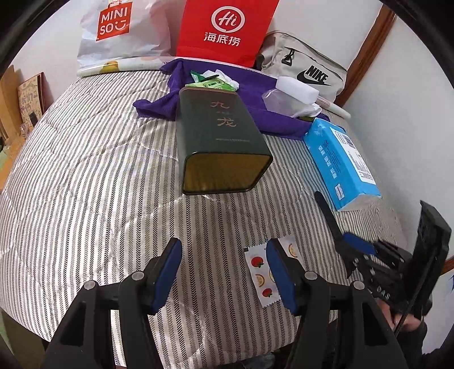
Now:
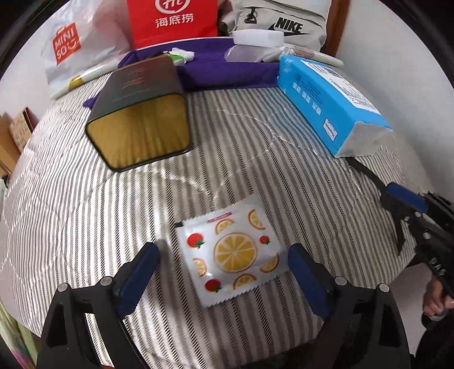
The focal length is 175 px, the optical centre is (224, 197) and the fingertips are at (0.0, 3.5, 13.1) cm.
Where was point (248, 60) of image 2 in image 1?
[288, 112]
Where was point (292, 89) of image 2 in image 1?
[317, 150]
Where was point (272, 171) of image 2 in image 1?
[301, 218]
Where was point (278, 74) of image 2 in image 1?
[308, 131]
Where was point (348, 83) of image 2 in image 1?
[358, 154]
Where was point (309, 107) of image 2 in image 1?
[327, 170]
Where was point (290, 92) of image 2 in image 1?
[314, 150]
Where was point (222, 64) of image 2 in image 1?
[270, 114]
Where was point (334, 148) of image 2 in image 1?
[339, 205]
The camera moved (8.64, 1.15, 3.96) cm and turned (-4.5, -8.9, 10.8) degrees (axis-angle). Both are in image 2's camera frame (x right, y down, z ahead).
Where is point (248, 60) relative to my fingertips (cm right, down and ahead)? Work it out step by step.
Same point in image 1: (288, 112)
Lens distortion: noticeable, but triangulation still works here
With the camera's turn undone = (288, 112) rotated by (4.5, 8.9, -10.8) degrees = (304, 73)
Disparity in x = 304 - 248 = 56 px
Pixels from centre = 304 - 224 = 80 px
Depth = (focal length · move right - pixels from centre · move ahead) / disparity = (175 · 8.64 - 80 · 3.96) / 56 = (1512 - 316.8) / 56 = 1195.2 / 56 = 21.3 cm
Right of the camera ≈ 3.8 cm
Down from the camera ≈ -21.7 cm
From the fingertips = (right, down, depth) - fingertips = (3.8, -21.7, 21.3) - (0.0, 3.5, 13.1) = (3.8, -25.2, 8.2) cm
Between the fingers? no
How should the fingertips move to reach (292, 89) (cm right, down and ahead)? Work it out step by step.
Same point in image 1: (317, 150)
Lens distortion: noticeable, but triangulation still works here
With the camera's turn undone = (317, 150) rotated by (4.5, 8.9, -10.8) degrees = (345, 108)
Disparity in x = 345 - 292 = 53 px
Pixels from centre = 345 - 224 = 121 px
Depth = (focal length · move right - pixels from centre · move ahead) / disparity = (175 · 8.64 - 121 · 3.96) / 53 = (1512 - 479.16) / 53 = 1032.84 / 53 = 19.5 cm
Right of the camera ≈ 9.4 cm
Down from the camera ≈ -14.9 cm
From the fingertips = (right, down, depth) - fingertips = (9.4, -14.9, 19.5) - (0.0, 3.5, 13.1) = (9.4, -18.4, 6.4) cm
Between the fingers? no
